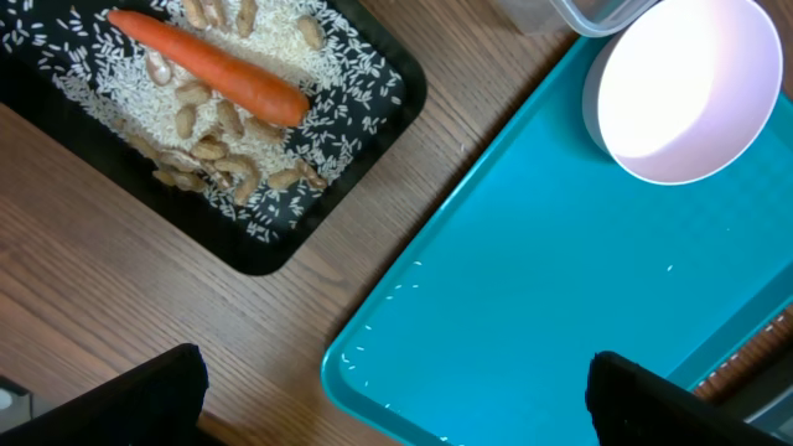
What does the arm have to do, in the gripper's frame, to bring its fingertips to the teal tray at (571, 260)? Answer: The hand-frame displacement from the fingertips to the teal tray at (571, 260) is 14.7 centimetres to the right, 10.4 centimetres down and 22.0 centimetres forward.
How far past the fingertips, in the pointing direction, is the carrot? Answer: The forward distance from the fingertips along the gripper's axis to the carrot is 19.7 centimetres.
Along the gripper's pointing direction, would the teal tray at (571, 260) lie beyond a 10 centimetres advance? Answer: yes
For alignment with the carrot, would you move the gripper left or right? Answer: In this image, the carrot sits on the gripper's left.
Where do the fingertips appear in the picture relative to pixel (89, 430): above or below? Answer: In the picture, the fingertips are above pixel (89, 430).
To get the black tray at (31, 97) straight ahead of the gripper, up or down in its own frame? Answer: In the end effector's frame, the vertical direction toward the black tray at (31, 97) is up.
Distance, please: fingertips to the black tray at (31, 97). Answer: Right now, the black tray at (31, 97) is 31.2 centimetres from the gripper tips.
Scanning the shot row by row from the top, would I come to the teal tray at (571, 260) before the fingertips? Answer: Yes.
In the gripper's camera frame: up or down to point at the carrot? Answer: Aiming the end effector at the carrot requires, in the camera image, a move up.
